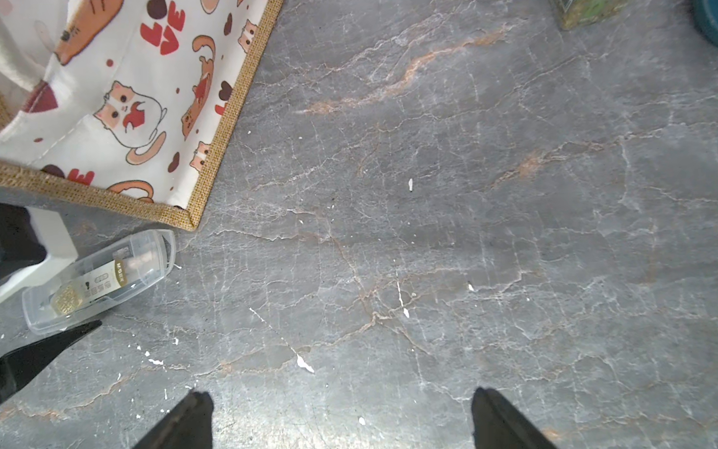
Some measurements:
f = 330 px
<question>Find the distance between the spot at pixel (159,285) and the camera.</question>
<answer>approximately 27.0 cm</answer>
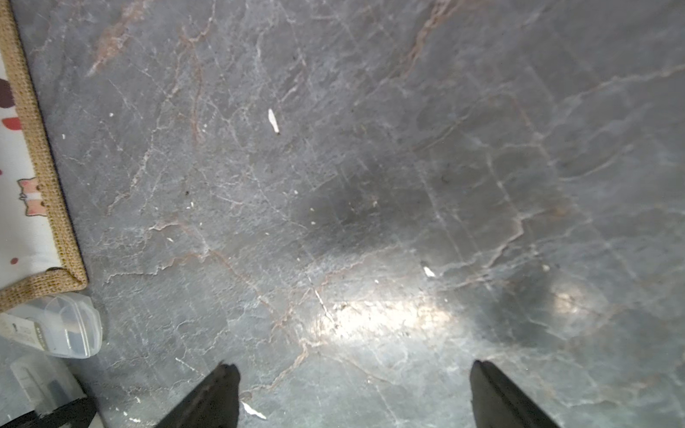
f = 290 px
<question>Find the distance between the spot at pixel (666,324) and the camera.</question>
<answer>approximately 8.3 cm</answer>
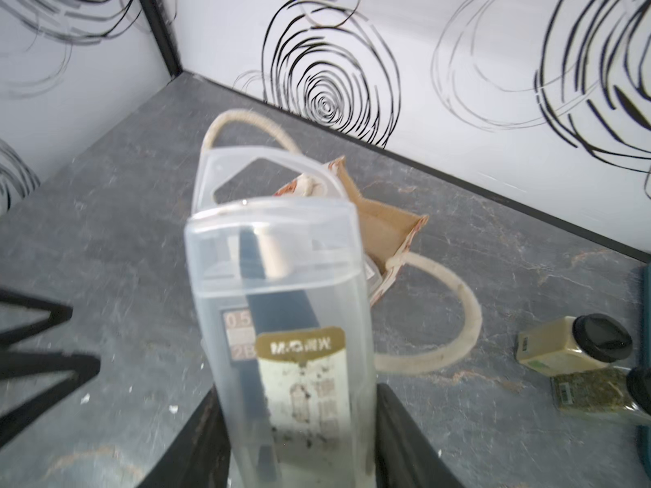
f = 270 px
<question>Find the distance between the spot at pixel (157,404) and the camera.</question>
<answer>approximately 32.2 cm</answer>
